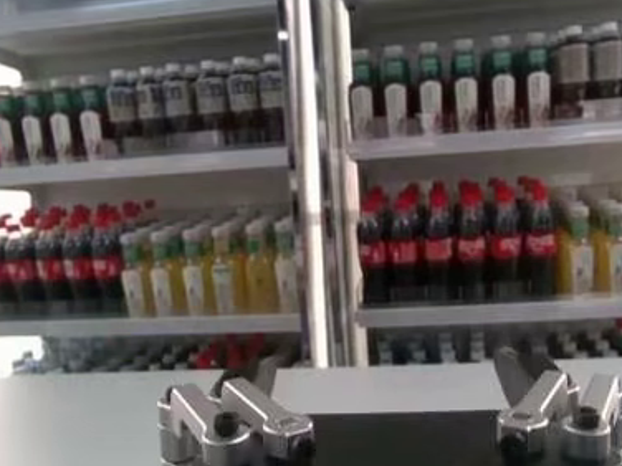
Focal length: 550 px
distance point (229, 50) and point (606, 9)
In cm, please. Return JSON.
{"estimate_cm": 97.2}
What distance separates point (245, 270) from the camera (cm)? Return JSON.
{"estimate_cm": 126.1}
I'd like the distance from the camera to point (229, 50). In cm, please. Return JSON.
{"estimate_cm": 149.9}
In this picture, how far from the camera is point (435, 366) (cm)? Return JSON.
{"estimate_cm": 63.2}
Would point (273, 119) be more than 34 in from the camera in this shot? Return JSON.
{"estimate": true}
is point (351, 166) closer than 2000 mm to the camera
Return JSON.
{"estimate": true}
